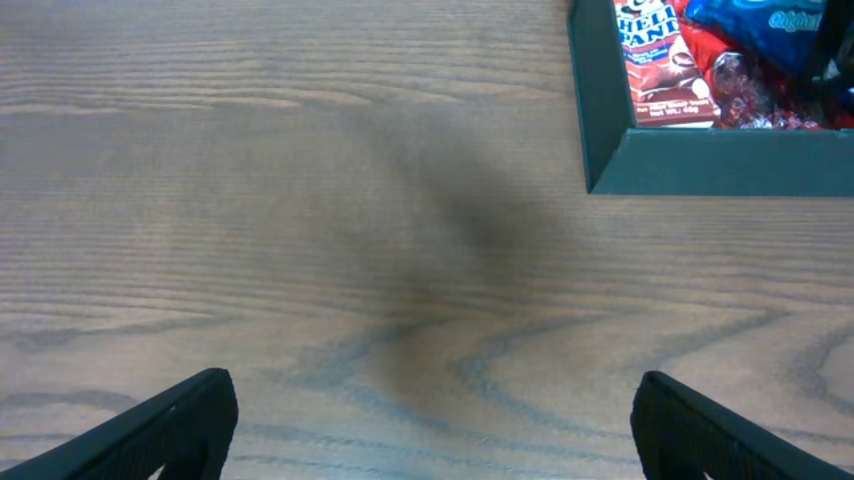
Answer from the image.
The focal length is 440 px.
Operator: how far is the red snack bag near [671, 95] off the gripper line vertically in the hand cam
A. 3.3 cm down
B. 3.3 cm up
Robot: B
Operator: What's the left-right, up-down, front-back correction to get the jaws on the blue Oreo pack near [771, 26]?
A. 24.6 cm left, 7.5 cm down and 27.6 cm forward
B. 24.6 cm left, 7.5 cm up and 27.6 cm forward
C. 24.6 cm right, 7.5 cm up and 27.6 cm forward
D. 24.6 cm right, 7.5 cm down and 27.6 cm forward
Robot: C
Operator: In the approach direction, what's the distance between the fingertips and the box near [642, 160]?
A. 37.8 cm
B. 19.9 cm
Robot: B
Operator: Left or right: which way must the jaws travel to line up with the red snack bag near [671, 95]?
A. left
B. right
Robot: B
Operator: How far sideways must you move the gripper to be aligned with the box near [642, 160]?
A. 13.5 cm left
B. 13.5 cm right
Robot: B
